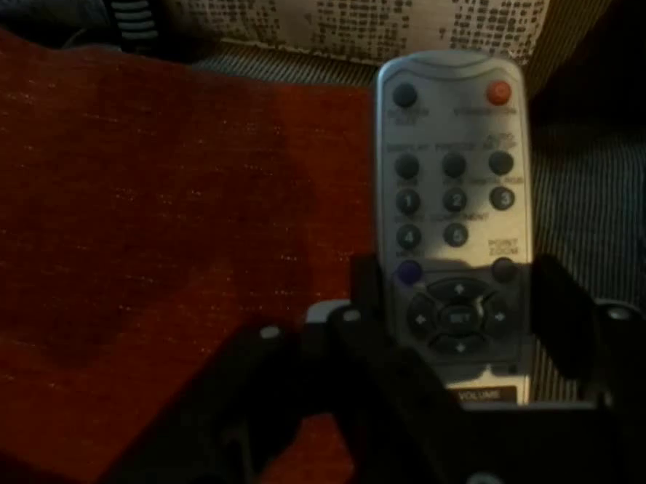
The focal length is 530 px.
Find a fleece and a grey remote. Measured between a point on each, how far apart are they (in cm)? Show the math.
Fleece: at (108, 214), depth ≈ 36.2 cm
Grey remote: at (453, 128), depth ≈ 15.5 cm
Offset in the image plane ≈ 19.8 cm
Depth offset = 36.2 − 15.5 = 20.7 cm
Distance = √(offset in the image plane² + depth offset²) = √(19.8² + 20.7²) = 28.6 cm
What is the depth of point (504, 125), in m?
0.155
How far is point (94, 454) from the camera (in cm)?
35.7
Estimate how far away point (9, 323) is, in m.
0.341
